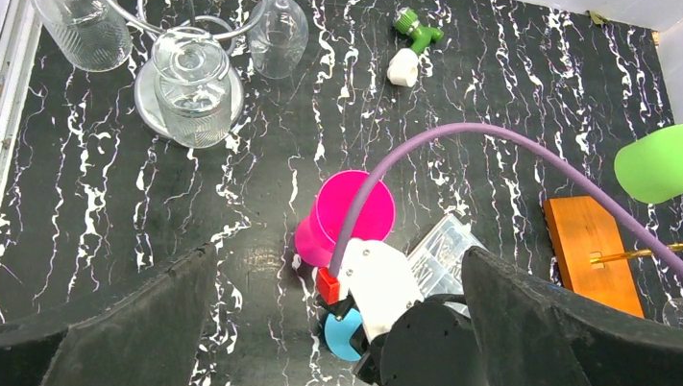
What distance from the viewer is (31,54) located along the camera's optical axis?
54.7 cm

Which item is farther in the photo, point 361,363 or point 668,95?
point 668,95

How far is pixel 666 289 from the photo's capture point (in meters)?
0.688

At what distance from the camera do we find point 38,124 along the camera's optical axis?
52.3 centimetres

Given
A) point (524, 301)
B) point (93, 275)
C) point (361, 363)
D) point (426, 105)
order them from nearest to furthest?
1. point (524, 301)
2. point (361, 363)
3. point (93, 275)
4. point (426, 105)

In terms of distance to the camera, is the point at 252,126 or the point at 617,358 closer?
the point at 617,358

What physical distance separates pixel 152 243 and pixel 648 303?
2.528ft

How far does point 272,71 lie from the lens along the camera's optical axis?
0.516 m

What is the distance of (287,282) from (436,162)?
29.4 centimetres

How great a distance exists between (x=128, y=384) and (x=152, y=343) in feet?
0.041

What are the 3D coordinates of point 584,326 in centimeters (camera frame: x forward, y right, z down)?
(7.6, 4.5, 2.5)

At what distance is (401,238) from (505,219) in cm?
18.3

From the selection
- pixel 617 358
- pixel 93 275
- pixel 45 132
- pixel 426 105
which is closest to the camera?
pixel 617 358

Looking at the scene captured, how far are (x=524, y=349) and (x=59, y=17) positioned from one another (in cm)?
44.4

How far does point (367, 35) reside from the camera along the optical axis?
690mm

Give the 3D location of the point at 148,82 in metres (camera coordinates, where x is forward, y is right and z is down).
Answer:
(0.552, -0.255, -0.147)

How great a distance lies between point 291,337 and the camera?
522 millimetres

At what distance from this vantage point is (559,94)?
759 mm

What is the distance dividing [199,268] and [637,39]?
3.420 ft

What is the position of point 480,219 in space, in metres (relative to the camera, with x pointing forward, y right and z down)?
(0.640, 0.216, 0.041)

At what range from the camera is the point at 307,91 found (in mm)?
631

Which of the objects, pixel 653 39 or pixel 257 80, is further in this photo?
pixel 653 39

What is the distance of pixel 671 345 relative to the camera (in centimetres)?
5.9
